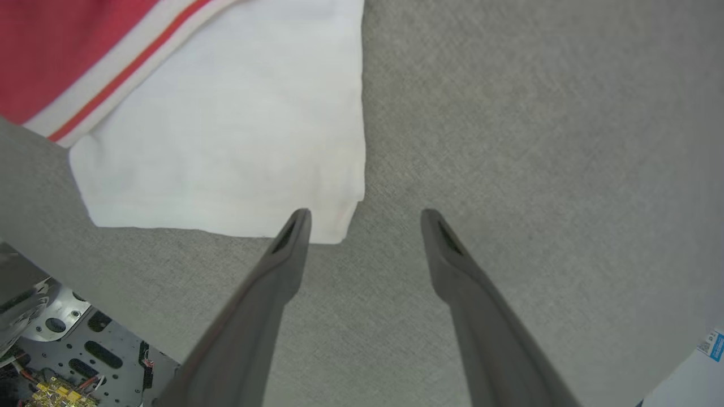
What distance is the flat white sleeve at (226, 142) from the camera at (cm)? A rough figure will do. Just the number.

13

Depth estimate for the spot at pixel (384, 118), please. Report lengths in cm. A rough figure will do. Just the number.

14

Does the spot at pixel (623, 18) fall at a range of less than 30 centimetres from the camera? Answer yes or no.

Yes.

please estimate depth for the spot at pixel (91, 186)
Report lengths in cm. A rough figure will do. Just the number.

14

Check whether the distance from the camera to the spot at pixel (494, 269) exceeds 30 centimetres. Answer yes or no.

No.

